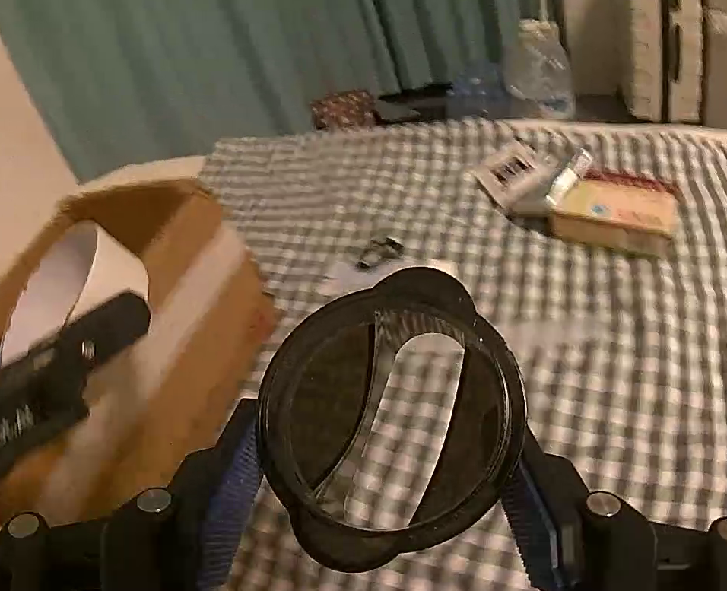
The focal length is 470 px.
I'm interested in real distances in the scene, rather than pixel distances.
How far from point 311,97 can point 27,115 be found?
3.913 ft

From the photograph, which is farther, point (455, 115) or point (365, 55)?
point (365, 55)

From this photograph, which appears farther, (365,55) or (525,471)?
(365,55)

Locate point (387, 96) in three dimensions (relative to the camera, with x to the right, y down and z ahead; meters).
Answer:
(0.112, -0.970, 2.142)

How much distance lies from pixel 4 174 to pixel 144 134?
43.4 cm

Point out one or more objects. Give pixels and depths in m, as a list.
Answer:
- checked table [722, 356]: 0.259 m
- round dark lid [391, 426]: 0.312 m

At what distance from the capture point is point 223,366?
1.132ft

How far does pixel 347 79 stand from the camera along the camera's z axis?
193.9cm

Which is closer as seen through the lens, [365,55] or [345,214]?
[345,214]

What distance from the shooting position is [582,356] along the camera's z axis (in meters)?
0.298

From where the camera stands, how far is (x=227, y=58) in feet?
3.995

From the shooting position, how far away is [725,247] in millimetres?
308

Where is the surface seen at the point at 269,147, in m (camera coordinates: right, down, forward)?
(-0.130, -0.202, 0.614)

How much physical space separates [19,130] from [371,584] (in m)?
0.917

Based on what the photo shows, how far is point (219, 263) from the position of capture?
0.336 metres

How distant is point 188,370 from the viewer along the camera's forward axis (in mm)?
309

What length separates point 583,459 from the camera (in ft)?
0.825

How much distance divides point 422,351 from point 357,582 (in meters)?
0.174
